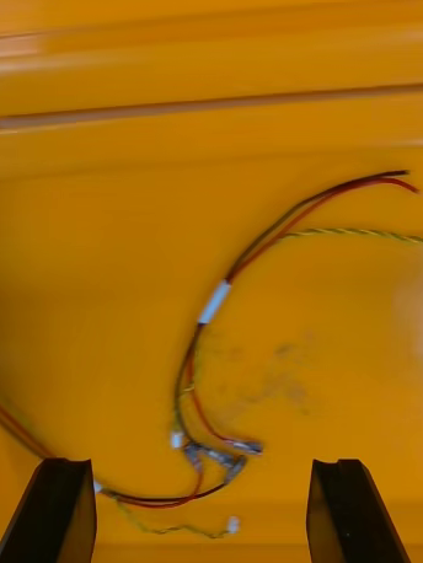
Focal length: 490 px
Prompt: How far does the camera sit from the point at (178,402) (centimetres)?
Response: about 26.0 centimetres

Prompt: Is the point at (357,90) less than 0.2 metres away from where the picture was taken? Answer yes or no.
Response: yes

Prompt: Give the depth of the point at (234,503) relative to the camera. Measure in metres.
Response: about 0.300 metres

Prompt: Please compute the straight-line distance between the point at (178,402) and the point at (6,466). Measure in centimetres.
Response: about 11.8 centimetres

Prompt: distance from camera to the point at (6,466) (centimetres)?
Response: about 29.3 centimetres

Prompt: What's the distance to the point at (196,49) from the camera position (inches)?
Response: about 4.7 inches

